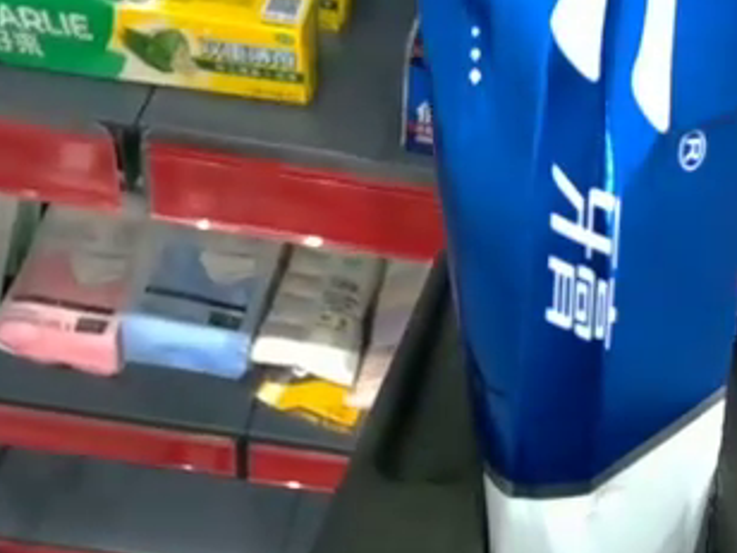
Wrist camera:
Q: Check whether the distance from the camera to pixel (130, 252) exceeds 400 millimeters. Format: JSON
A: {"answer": true}
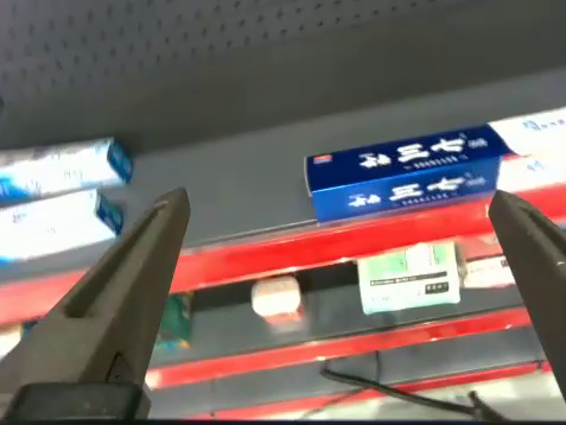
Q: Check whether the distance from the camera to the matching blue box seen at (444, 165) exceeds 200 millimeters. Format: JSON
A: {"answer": true}
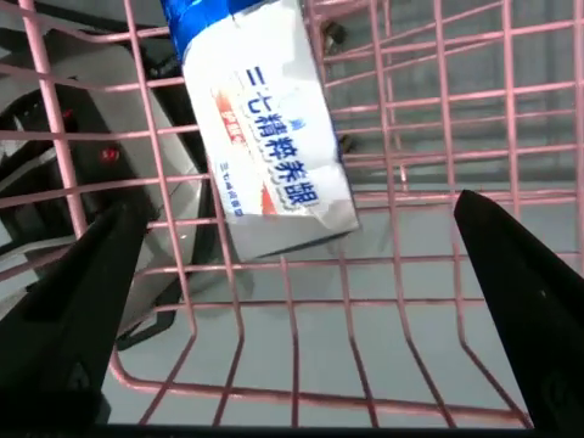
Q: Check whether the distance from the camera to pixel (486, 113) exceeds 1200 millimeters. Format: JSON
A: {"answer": false}
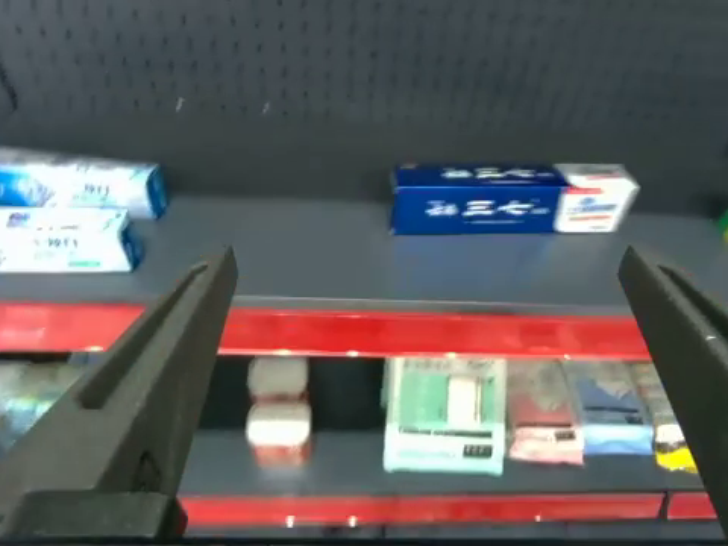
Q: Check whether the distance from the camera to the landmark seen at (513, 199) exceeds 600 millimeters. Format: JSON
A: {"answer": false}
